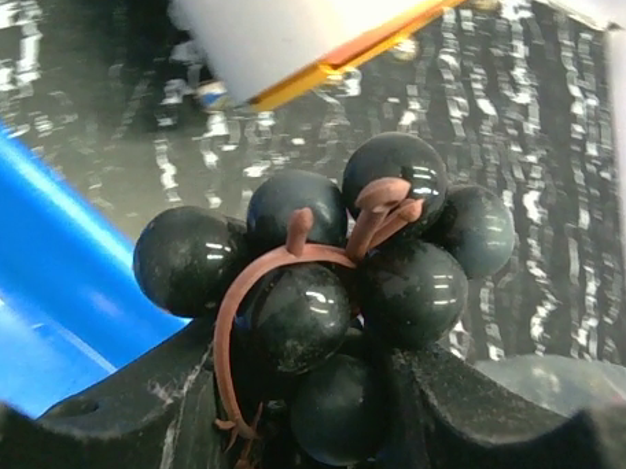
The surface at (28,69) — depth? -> 39.3 cm
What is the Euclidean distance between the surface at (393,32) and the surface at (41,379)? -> 30.3 cm
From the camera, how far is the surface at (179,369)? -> 8.7 cm
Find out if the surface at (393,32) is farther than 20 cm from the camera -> yes
